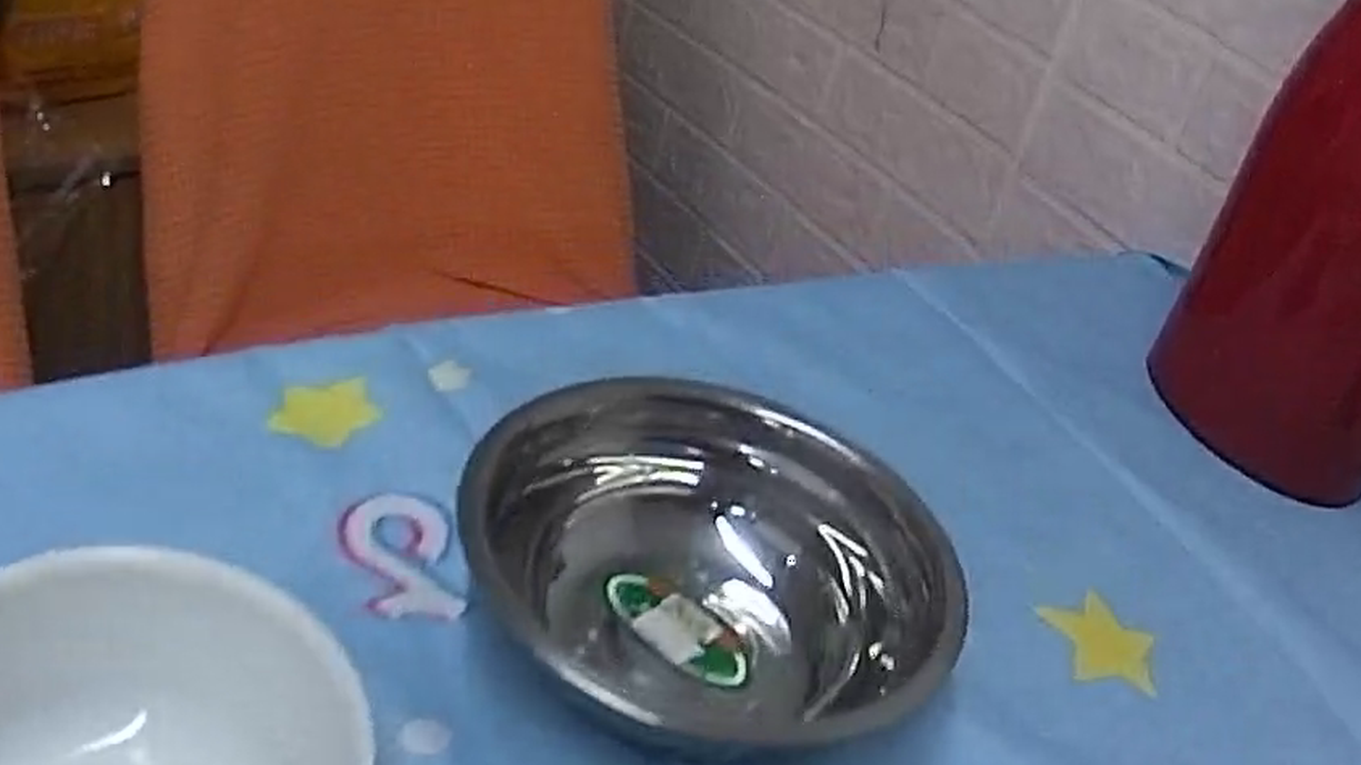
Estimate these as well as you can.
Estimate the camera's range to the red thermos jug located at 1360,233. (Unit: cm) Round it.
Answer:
Maybe 43 cm.
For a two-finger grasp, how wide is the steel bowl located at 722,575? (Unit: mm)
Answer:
Maybe 143 mm.
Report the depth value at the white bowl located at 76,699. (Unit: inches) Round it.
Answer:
It's roughly 11 in from the lens.
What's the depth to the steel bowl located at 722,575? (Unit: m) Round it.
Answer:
Roughly 0.37 m from the viewpoint.
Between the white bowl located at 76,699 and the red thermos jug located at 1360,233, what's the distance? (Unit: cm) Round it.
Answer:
Roughly 53 cm in a straight line.
